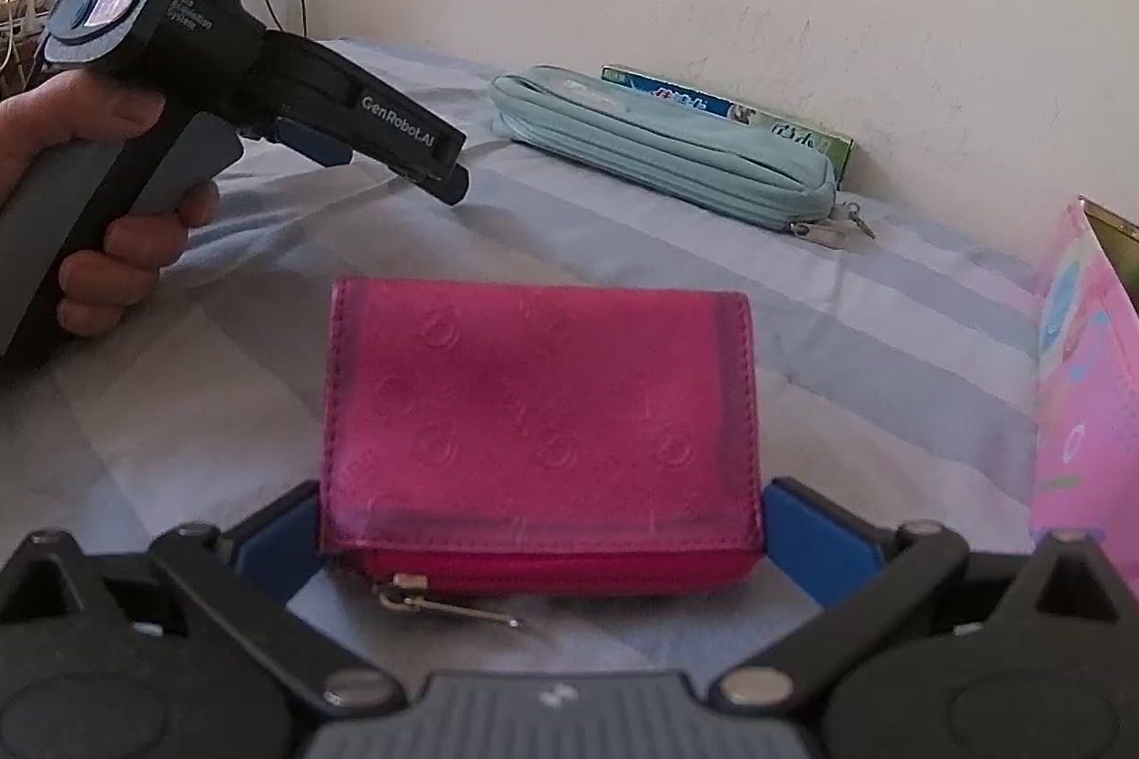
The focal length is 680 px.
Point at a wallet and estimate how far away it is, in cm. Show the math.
Location: (517, 441)
Opposite edges: (324, 432), (757, 449)
Size in pixels = sqrt((757 - 324)**2 + (449 - 432)**2) = 433 px
True size ~ 8.2 cm
Distance = focal length * true size / size in pixels = 680 * 8.2 / 433 = 12.9 cm
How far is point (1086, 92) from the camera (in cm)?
33.4
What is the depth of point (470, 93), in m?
0.49
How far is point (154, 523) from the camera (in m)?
0.14
